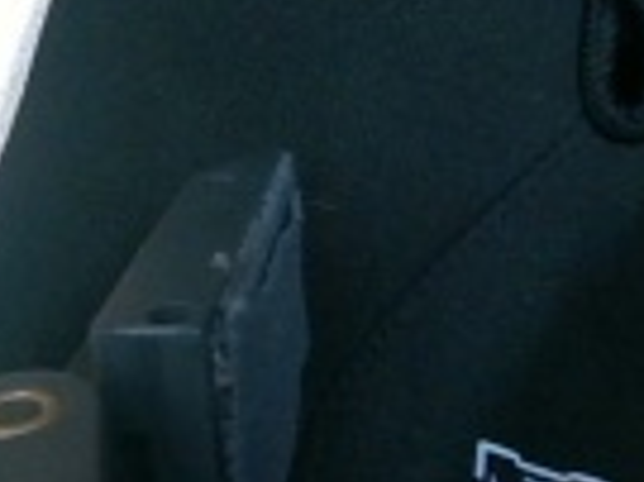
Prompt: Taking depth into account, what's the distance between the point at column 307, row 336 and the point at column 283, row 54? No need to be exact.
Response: 1in

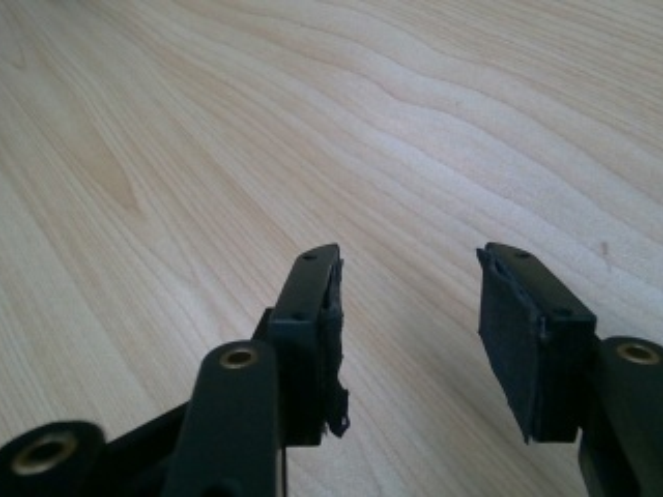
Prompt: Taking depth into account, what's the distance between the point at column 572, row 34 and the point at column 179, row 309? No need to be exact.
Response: 7in

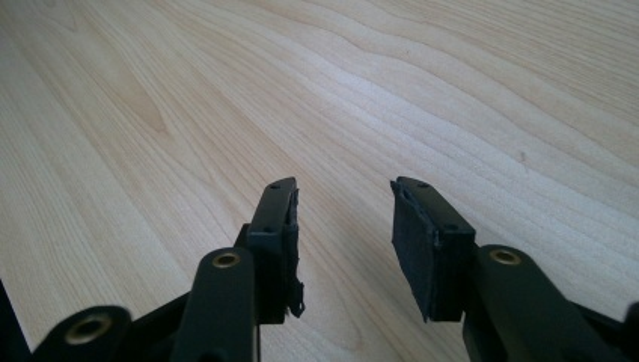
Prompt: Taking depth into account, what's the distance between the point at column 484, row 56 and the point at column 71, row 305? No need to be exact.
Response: 9in

